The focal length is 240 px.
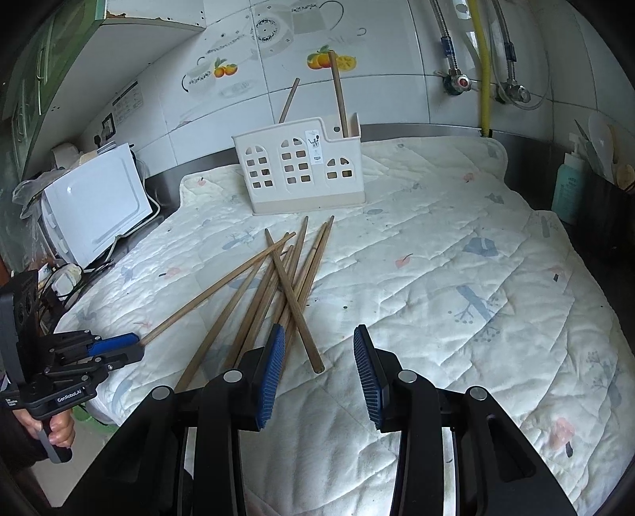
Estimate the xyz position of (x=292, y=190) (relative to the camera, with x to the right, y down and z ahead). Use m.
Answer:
(-0.038, -0.122, 0.360)

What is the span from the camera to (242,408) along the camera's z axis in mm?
67

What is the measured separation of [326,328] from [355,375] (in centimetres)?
4.7

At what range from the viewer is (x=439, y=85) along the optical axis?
33.1cm

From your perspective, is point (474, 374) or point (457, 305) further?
point (457, 305)

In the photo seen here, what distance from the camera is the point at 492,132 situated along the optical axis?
1.097 feet

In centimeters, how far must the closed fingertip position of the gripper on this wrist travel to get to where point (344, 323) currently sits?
5.8

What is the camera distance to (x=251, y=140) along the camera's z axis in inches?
12.60

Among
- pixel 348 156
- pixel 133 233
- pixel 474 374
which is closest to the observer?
pixel 474 374

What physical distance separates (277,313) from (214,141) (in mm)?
533

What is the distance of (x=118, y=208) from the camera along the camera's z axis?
0.485m

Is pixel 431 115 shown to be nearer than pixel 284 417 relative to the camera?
No

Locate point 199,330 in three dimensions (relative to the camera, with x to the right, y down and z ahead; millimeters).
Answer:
(-108, 55, 202)

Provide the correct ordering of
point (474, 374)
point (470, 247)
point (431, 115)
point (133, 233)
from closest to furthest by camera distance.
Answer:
point (474, 374), point (470, 247), point (431, 115), point (133, 233)

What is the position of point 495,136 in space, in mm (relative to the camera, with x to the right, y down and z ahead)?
(358, -267, 335)

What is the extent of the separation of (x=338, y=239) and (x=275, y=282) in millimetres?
97

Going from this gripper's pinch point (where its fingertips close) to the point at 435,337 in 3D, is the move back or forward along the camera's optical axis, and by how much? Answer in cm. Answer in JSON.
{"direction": "forward", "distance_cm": 2.6}

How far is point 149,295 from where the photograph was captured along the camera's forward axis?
0.262m

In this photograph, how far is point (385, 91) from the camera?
14.76 inches

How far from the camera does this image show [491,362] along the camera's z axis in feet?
0.410

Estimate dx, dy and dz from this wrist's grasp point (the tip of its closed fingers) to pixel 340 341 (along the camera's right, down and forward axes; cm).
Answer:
(1.6, 1.5, 4.2)

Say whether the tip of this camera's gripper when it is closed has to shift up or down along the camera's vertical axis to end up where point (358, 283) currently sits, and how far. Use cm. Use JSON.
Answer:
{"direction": "up", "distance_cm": 2.4}

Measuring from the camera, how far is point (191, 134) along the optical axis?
0.512 metres

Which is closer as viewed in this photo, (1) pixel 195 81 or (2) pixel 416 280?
(2) pixel 416 280

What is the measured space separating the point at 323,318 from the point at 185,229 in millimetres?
365

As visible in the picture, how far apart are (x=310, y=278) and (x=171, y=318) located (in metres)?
0.154

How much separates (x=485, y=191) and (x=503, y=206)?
69 mm
